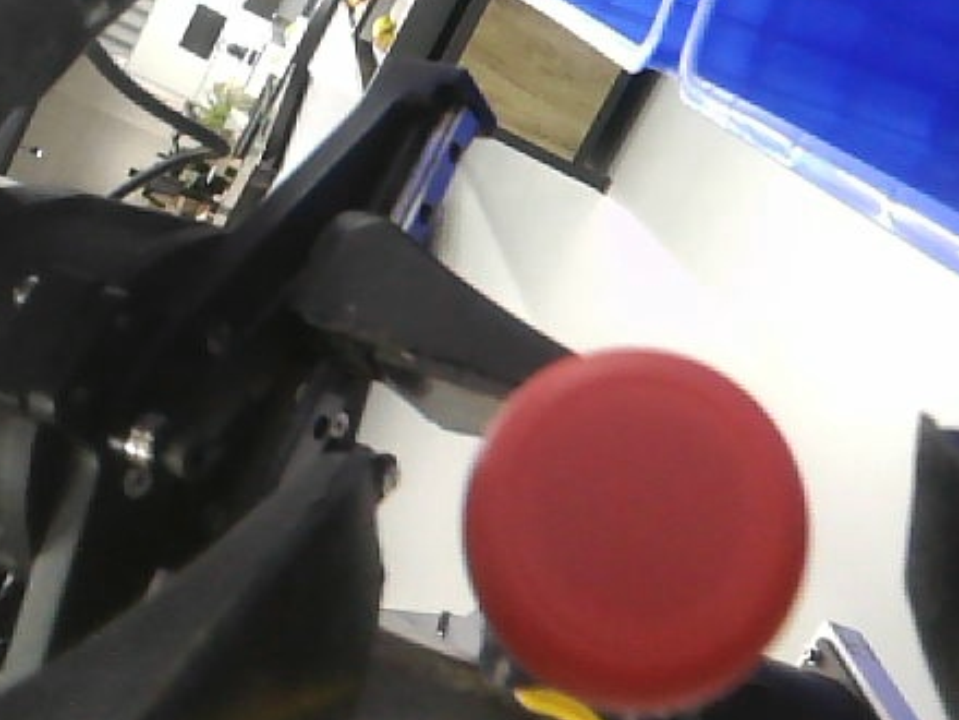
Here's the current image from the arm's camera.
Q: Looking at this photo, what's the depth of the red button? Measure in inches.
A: 4.5
